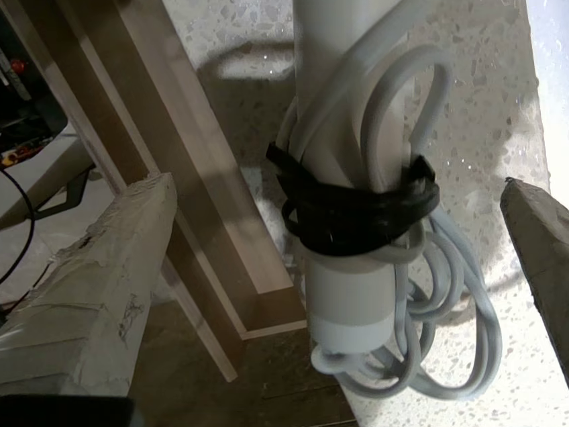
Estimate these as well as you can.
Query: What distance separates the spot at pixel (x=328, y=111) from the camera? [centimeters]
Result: The camera is 13.2 centimeters from the spot at pixel (x=328, y=111).
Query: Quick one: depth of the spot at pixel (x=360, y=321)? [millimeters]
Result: Close to 156 millimeters.
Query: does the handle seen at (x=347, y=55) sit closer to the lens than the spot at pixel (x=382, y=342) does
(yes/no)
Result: yes
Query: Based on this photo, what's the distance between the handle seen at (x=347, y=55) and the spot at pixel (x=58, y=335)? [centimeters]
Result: Straight line: 10.2 centimeters.
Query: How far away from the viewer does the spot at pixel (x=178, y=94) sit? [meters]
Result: 0.759 meters.
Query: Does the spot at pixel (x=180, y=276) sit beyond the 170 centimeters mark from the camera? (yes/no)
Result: no
